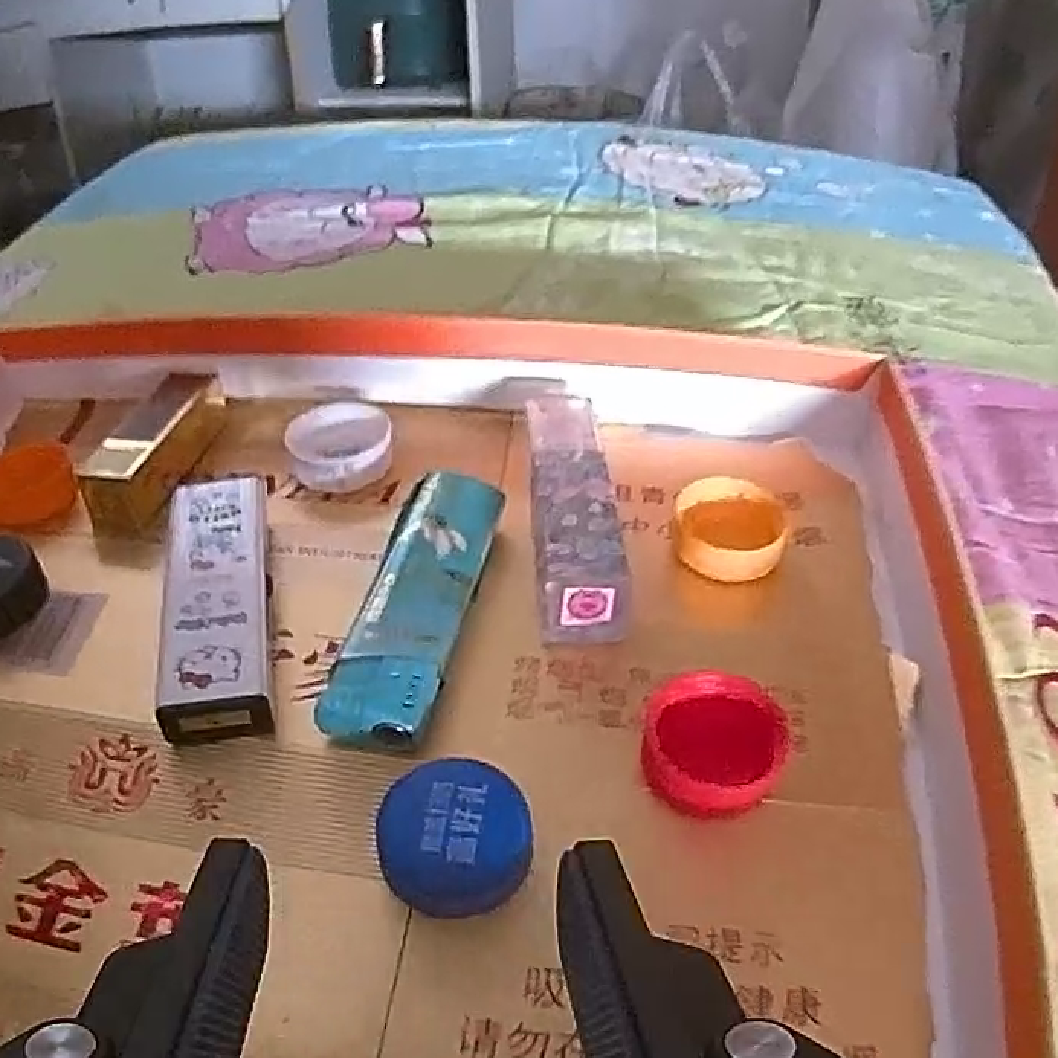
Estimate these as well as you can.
In three-dimensional space, how far apart are the teal lighter @ (390, 667) and the blue cap @ (457, 819)?
=> ~4.0 cm
The teal lighter width?
=> It measures about 2.2 cm.
I'm curious how wide the blue cap is.
=> Roughly 2.9 cm.
What depth would a depth sensor at the camera report for the teal lighter?
=> I'd estimate 19.7 cm.
How far does the camera sit from the blue cap?
=> Depth: 17.1 cm.
